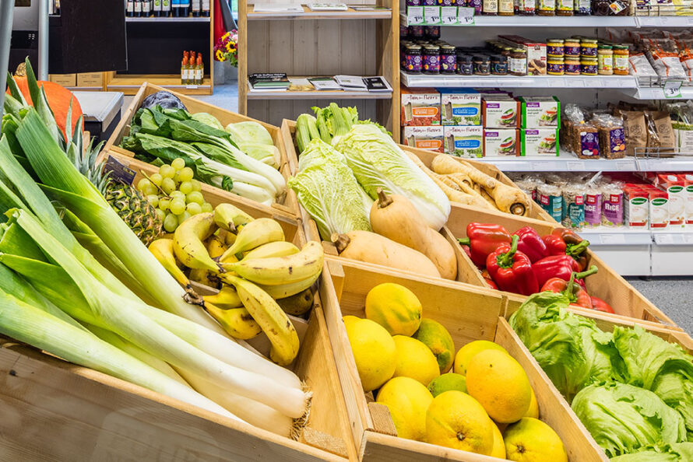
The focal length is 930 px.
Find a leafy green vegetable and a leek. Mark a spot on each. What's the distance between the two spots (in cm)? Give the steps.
Leafy green vegetable: at (392, 172), depth ≈ 180.3 cm
Leek: at (160, 336), depth ≈ 111.6 cm
Gap across the image ≈ 39.5 cm
Depth gap = 180.3 - 111.6 = 68.7 cm
Straight-line distance = √(gap across the image² + depth gap²) = √(39.5² + 68.7²) = 79.2 cm
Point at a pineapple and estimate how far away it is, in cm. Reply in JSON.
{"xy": [121, 197], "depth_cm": 151.0}
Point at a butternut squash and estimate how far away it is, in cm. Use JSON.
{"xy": [383, 253], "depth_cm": 156.6}
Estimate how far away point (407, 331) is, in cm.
136.0
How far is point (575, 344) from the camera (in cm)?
135.1
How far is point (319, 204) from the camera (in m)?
1.677
